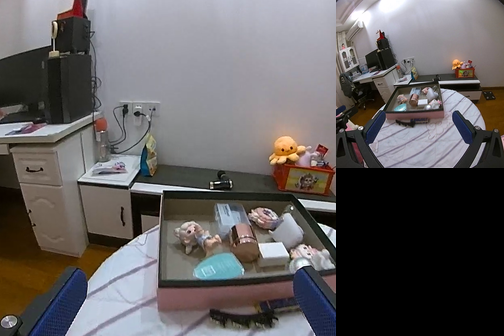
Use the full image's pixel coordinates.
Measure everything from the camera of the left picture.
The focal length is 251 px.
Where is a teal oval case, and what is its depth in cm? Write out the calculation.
Pixel: (219, 267)
Opposite edges: (195, 267), (242, 266)
Apparent span = sqrt((242 - 195)**2 + (267 - 266)**2) = 47 px
Actual span ~ 6.7 cm
Depth = focal length * actual span / apparent span = 251 * 6.7 / 47 = 35.8 cm
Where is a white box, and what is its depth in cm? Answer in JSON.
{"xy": [273, 254], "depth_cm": 38.6}
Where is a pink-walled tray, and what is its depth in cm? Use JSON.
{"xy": [247, 296], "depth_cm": 31.0}
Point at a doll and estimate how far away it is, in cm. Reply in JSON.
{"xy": [194, 236], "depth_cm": 40.7}
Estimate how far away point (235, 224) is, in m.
0.44
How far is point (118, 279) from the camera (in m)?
0.35
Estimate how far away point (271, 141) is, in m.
1.44
